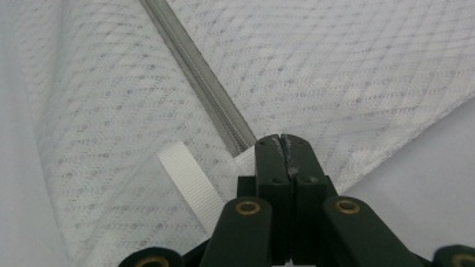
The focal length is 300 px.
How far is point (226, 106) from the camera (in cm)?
11.6
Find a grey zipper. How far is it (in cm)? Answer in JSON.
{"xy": [236, 133], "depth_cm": 10.9}
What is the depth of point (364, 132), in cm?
10.0
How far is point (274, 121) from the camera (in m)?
0.108
